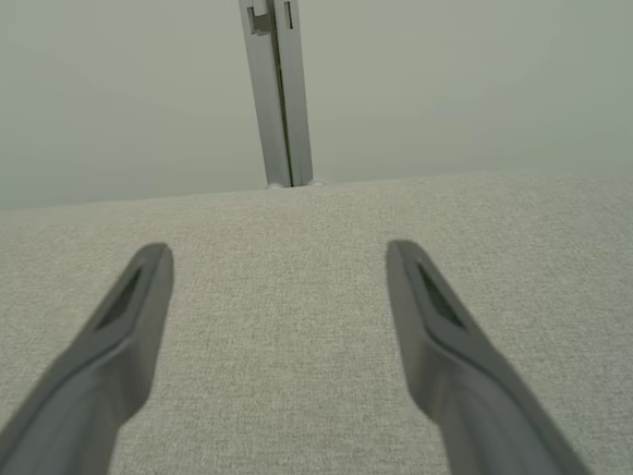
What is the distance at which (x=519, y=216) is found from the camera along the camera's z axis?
42.9 cm

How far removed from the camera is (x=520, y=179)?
1.611 ft

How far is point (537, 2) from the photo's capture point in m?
0.69

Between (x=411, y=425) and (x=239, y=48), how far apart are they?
600 mm

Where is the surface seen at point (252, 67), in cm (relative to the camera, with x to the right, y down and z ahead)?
(-8.8, -23.9, 74.2)

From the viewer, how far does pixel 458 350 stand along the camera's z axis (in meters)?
0.09

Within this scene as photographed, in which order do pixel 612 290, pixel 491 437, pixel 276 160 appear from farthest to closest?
pixel 276 160
pixel 612 290
pixel 491 437

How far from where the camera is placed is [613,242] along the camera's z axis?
0.39 metres

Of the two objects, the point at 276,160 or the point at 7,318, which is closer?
the point at 7,318

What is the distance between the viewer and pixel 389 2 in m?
0.69

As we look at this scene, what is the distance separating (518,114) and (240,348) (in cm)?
59.9

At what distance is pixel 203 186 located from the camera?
2.738ft

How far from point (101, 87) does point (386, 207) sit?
20.38 inches

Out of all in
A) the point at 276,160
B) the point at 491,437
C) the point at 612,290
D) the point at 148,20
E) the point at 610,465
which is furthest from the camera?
the point at 276,160

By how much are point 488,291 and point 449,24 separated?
1.569 feet

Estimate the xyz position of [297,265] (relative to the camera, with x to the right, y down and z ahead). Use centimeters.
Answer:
(-1.2, 2.0, 38.3)

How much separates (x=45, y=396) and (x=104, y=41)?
0.77 meters

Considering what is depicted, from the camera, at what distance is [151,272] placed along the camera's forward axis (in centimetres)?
9.6

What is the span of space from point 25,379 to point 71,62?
582 mm

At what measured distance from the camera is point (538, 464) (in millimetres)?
70

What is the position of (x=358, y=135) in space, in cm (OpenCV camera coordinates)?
(6.3, -14.8, 78.8)
